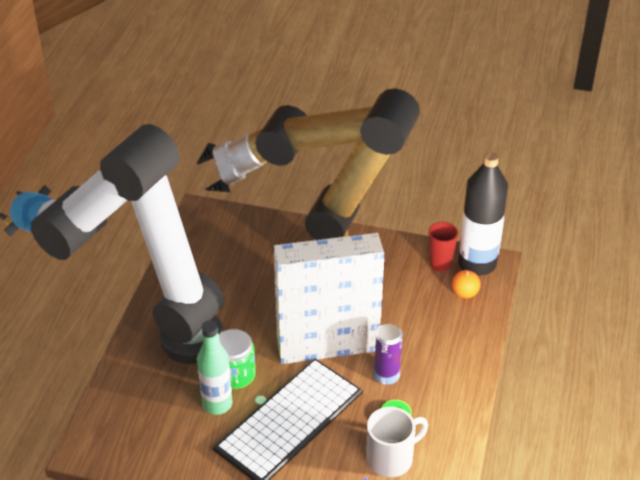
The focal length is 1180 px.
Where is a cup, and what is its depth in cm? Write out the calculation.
Pixel: (442, 245)
Edges: (443, 222), (443, 270)
Span in pixels = 270 - 222 = 48 px
Real span ≈ 10.8 cm
Distance = focal length × real span / span in pixels = 1180 × 10.8 / 48 = 265.5 cm
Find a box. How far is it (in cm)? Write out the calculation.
Pixel: (328, 297)
Edges: (276, 304), (381, 292)
Span in pixels = √((381 - 276)² + (304 - 292)²) = 106 px
Real span ≈ 21.2 cm
Distance = focal length × real span / span in pixels = 1180 × 21.2 / 106 = 236.0 cm
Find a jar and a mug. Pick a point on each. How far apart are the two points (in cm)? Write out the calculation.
Jar: at (239, 356), depth ≈ 233.6 cm
Mug: at (391, 432), depth ≈ 229.1 cm
Gap across the image ≈ 33.2 cm
Depth gap = 233.6 - 229.1 = 4.5 cm
Total distance = √(gap across the image² + depth gap²) = √(33.2² + 4.5²) = 33.5 cm
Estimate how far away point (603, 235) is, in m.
3.679
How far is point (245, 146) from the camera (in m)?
2.509
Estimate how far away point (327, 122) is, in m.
2.367
